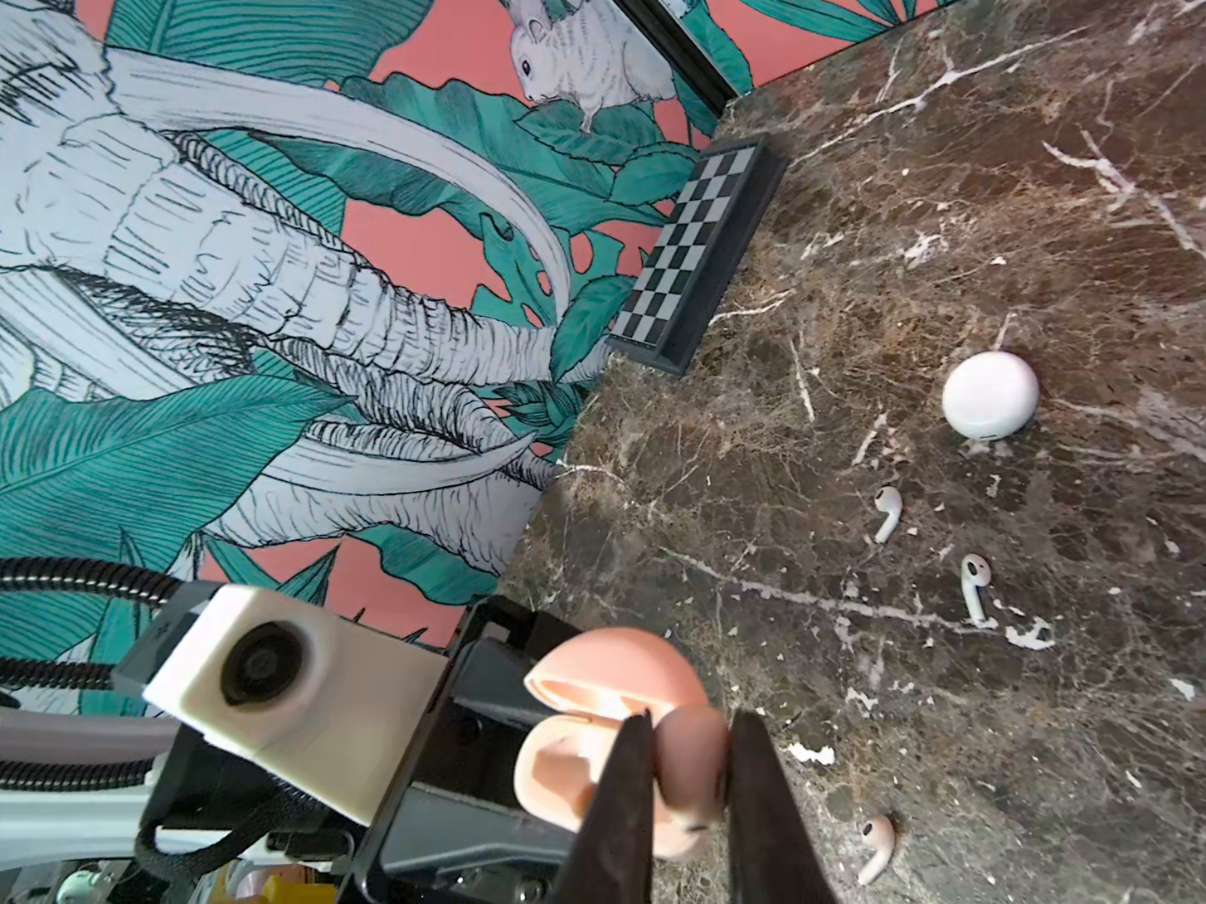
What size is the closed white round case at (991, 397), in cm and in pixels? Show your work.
Physical span ≈ 4.7 cm
Edges: (959, 365), (1021, 427)
Span in pixels = √((1021 - 959)² + (427 - 365)²) = 88 px
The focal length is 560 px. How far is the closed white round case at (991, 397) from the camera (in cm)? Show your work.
Depth = focal length · physical span / span in pixels = 560 · 4.7 / 88 = 29.9 cm
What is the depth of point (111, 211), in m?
0.488
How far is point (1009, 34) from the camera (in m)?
0.435
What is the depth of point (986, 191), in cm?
39.3
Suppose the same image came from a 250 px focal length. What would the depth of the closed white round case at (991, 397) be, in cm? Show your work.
Depth = focal length · physical span / span in pixels = 250 · 4.7 / 88 = 13.4 cm
